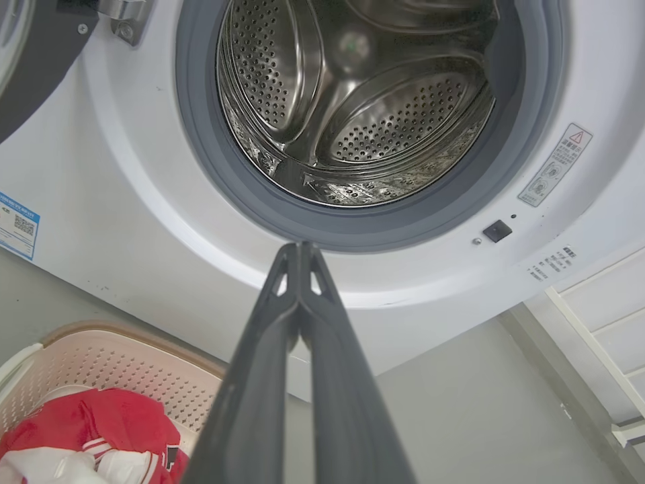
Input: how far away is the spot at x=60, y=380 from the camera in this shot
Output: 0.400 metres
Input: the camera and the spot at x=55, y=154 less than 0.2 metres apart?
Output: no
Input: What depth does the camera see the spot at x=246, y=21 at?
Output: 0.596 metres
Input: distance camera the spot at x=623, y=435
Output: 1.662 metres
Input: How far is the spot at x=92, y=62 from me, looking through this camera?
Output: 0.285 metres
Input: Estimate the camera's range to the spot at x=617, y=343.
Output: 1.827 metres
